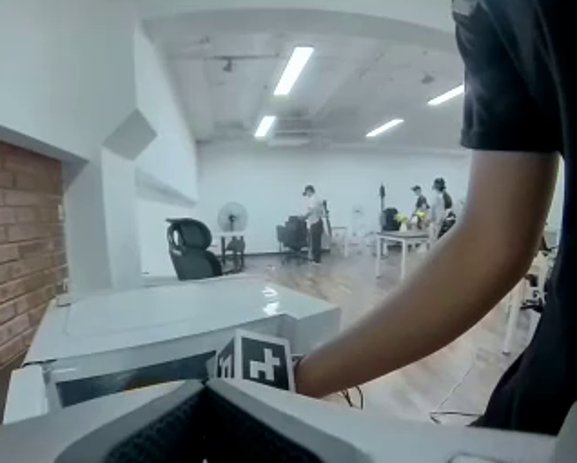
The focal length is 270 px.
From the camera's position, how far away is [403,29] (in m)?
1.460

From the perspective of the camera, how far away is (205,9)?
1080 mm

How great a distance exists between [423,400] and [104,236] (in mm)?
2100

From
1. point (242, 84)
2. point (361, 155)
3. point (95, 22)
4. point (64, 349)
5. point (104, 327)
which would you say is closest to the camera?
point (64, 349)

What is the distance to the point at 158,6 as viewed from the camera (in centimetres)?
101.4

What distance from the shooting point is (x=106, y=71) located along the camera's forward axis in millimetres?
873

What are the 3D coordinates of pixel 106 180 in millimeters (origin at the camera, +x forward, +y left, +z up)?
(956, 742, 222)

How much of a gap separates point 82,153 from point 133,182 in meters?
0.435

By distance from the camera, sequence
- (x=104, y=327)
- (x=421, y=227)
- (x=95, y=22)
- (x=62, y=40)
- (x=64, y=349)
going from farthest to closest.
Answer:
(x=421, y=227), (x=95, y=22), (x=62, y=40), (x=104, y=327), (x=64, y=349)

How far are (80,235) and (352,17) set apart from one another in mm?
1756

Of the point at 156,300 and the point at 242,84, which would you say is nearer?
the point at 156,300

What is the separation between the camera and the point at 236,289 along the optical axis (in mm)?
523

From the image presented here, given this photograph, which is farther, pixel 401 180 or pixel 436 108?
pixel 401 180

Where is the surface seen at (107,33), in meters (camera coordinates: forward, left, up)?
(0.855, 0.712, 0.881)

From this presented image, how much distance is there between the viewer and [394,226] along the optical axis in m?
4.834

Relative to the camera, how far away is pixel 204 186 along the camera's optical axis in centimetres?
443.7

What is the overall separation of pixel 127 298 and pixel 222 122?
450.2cm

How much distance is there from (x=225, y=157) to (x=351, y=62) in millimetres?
2391

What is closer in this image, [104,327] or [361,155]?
[104,327]

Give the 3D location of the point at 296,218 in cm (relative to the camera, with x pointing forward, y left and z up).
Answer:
(482.5, -14.7, 21.9)

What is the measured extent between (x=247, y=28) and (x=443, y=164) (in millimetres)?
5144

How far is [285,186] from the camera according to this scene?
4.732 meters

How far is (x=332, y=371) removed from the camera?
266mm
